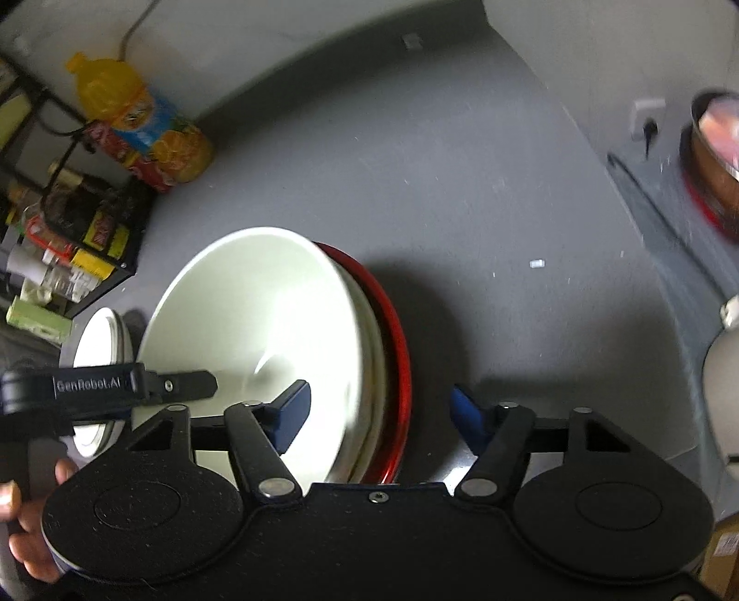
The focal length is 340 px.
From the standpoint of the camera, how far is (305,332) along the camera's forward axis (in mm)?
187

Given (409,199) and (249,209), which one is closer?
(409,199)

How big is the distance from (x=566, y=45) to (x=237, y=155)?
0.49m

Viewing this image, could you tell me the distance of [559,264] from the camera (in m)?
0.20

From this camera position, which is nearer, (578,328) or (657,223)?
(578,328)

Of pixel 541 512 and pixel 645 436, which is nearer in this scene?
pixel 541 512

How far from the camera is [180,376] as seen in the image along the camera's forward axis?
5.98 inches

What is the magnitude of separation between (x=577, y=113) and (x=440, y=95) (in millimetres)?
349

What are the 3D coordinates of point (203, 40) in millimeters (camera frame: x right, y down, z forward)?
(-224, -340, 298)

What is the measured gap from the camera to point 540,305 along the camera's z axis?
195 mm

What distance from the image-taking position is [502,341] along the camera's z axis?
199 millimetres

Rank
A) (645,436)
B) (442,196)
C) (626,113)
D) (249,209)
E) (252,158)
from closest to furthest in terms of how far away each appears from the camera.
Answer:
(645,436)
(442,196)
(249,209)
(252,158)
(626,113)

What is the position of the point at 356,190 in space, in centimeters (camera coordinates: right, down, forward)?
(-1.9, -10.0, 28.4)

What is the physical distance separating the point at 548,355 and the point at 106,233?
55.4cm

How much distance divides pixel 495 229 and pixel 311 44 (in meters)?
0.35

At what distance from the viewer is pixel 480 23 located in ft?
1.00

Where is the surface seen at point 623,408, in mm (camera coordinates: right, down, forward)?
(141, 58, 155)

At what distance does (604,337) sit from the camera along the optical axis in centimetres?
17.3

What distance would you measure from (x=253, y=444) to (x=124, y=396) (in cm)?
11.5

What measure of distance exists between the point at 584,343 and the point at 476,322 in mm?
69

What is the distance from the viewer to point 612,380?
0.16m

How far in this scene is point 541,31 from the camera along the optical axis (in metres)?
0.32

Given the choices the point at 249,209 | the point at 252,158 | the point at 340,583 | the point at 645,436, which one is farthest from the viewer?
the point at 252,158
